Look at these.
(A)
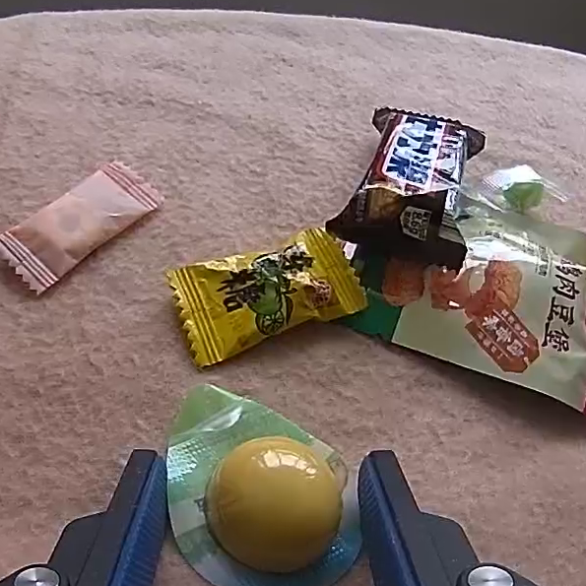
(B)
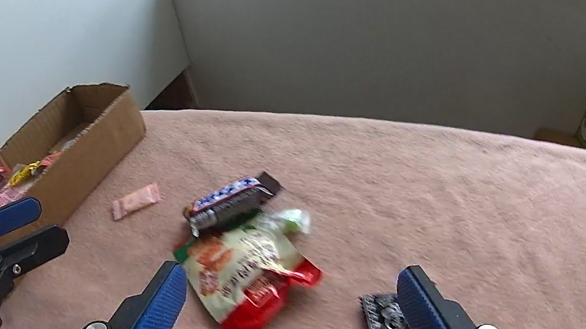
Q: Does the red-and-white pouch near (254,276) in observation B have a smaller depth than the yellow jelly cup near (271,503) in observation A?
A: No.
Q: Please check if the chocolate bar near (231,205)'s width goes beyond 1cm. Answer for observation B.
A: Yes.
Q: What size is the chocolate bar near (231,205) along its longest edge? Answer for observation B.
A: Approximately 7.3cm.
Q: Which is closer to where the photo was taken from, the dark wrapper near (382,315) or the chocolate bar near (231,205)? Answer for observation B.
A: The dark wrapper.
